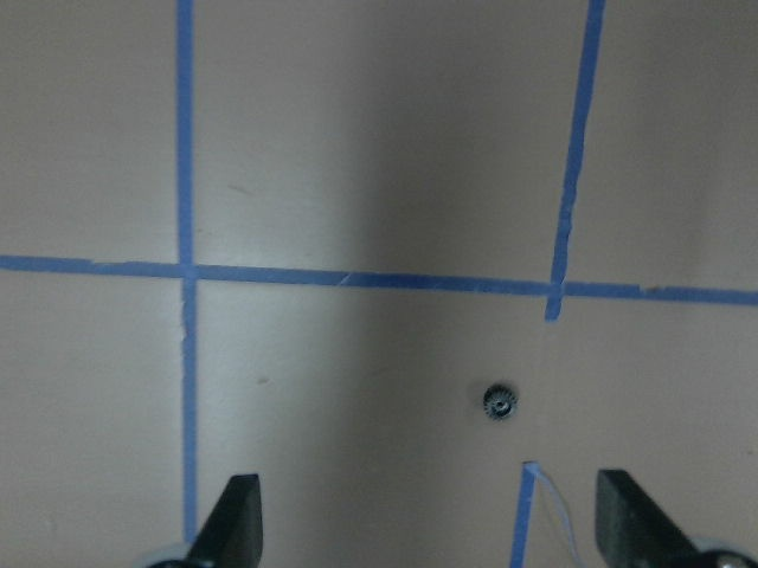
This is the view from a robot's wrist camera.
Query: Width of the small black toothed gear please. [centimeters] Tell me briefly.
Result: Width-wise, the small black toothed gear comes in at 2.2 cm.
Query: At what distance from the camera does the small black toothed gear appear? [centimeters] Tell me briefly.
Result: The camera sees the small black toothed gear at a depth of 35.9 cm.
